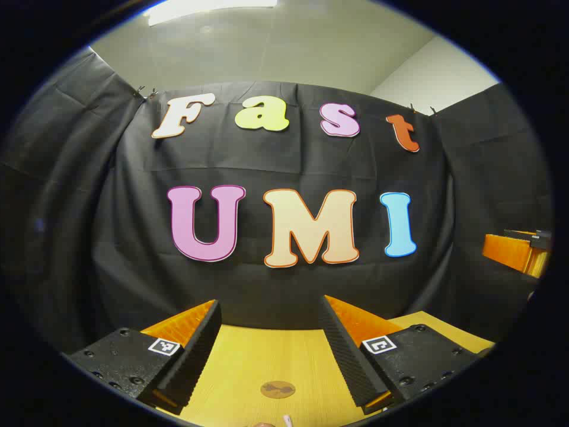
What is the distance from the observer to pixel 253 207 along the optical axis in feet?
2.336

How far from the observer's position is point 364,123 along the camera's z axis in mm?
858

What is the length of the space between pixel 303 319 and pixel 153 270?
2.323ft

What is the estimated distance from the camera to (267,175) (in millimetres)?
759

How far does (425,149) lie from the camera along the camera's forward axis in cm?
84.5

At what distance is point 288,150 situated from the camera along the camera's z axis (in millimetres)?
783

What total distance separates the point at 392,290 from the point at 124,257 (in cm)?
130.6

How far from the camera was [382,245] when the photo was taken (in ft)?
2.420

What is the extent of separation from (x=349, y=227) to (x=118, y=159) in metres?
1.212

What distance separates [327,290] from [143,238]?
0.837 m

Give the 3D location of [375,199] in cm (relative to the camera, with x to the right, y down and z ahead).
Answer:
(39.8, -6.9, 76.0)

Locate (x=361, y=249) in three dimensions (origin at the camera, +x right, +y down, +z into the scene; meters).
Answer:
(0.322, 0.166, 0.727)

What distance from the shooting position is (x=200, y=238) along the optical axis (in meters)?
0.712

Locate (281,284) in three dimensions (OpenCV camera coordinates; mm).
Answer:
(-9, 315, 697)

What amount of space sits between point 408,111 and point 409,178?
68.7 cm

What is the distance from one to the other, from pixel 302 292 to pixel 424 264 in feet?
2.206

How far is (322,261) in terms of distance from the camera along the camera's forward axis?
2.335ft

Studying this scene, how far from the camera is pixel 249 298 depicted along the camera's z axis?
68.6 centimetres
